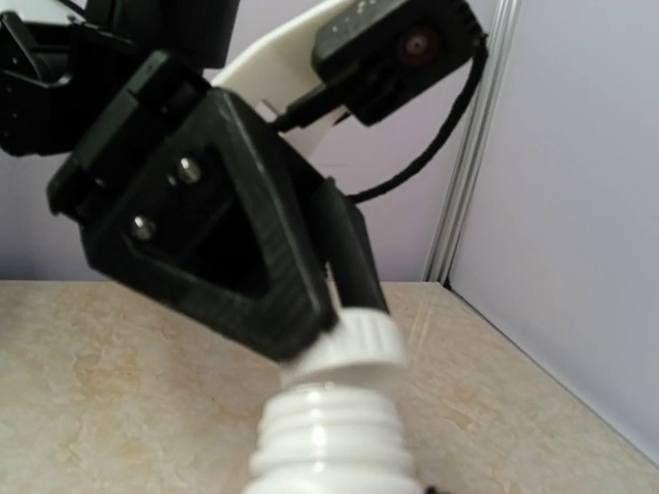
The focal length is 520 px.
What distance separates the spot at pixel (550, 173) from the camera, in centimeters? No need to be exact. ~73 cm
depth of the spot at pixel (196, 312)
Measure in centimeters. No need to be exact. ~12 cm
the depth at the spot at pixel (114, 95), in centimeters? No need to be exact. ~25 cm
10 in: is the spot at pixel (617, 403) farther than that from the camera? yes
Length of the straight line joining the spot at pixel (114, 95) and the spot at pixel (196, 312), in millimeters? ~175 mm
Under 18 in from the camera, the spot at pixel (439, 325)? no
